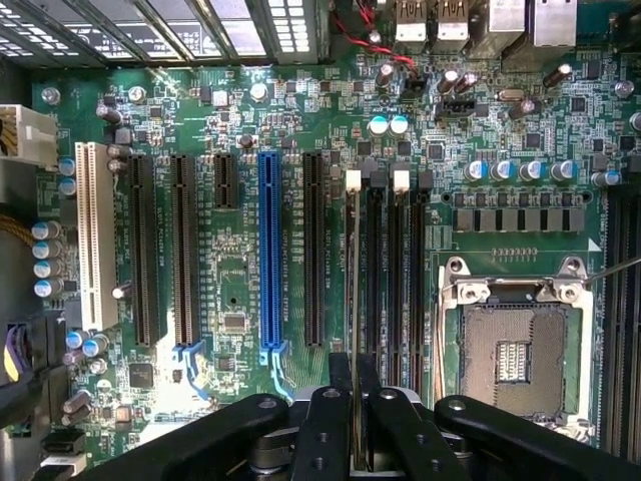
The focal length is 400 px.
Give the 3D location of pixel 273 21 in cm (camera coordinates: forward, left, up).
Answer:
(14.5, 1.7, 8.3)

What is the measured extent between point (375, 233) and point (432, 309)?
46mm

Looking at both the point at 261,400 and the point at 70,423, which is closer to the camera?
the point at 261,400

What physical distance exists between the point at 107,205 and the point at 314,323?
0.11 metres

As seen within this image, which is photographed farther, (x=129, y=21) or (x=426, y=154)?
(x=426, y=154)

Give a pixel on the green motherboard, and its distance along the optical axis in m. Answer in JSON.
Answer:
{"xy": [250, 130], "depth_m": 0.188}

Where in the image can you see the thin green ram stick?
[354,301]

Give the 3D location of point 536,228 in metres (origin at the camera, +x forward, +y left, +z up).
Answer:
(0.181, -0.100, 0.007)

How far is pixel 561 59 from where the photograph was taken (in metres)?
0.18

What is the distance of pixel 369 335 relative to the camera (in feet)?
0.62

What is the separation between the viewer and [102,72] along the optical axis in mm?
187

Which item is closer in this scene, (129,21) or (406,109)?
(129,21)

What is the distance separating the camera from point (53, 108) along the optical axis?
0.19m

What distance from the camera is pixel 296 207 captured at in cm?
19.0

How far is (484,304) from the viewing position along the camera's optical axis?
18.6 cm

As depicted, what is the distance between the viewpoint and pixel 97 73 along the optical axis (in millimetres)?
187

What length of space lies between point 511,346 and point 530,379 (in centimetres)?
1.9

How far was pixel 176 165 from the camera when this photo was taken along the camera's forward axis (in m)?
0.18

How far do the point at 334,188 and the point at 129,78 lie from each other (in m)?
0.11
